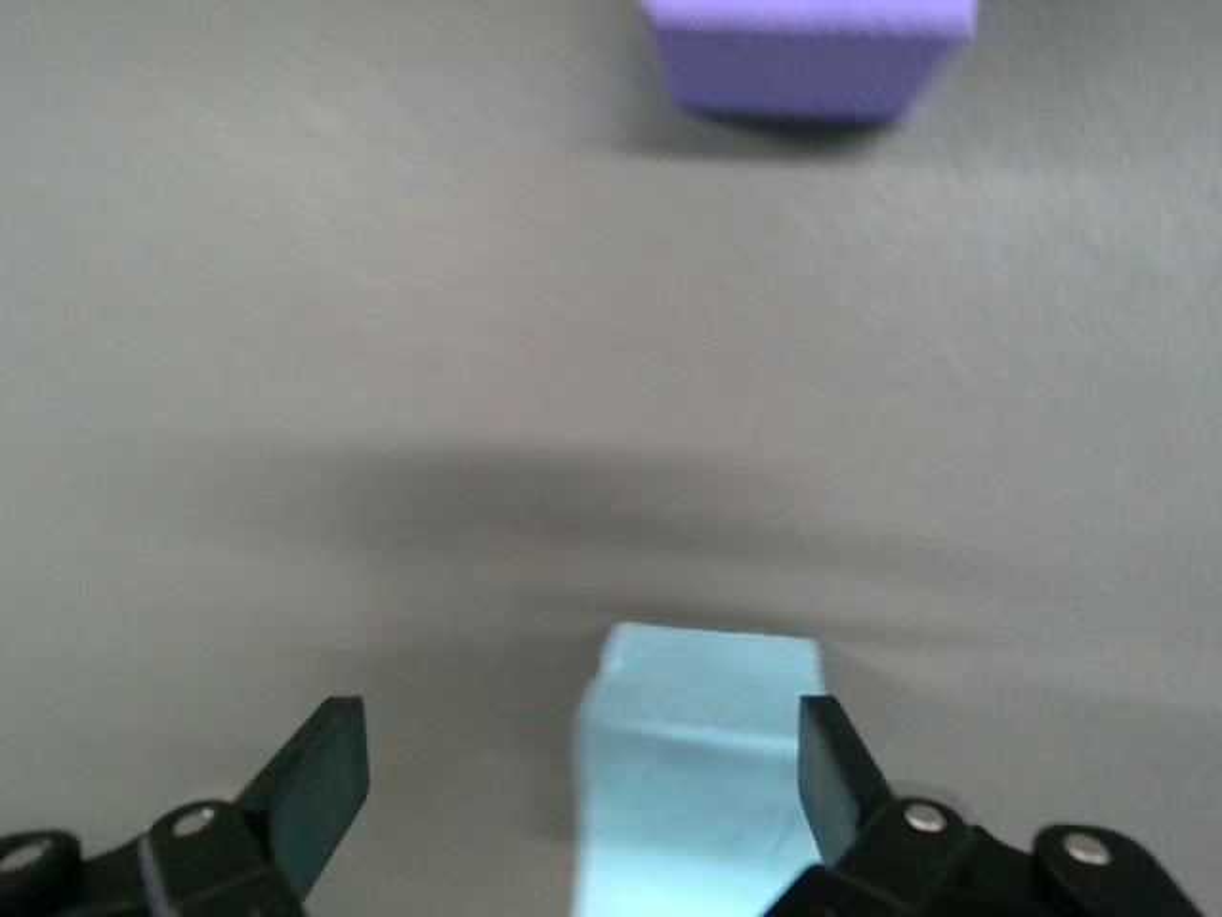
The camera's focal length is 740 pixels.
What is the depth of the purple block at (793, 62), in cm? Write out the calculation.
Real span ~ 6.5 cm
Opposite edges: (659, 62), (948, 62)
Span in pixels = 948 - 659 = 289 px
Depth = focal length * real span / span in pixels = 740 * 6.5 / 289 = 16.6 cm
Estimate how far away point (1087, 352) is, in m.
0.194
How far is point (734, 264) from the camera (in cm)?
20.6
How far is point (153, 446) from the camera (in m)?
0.246
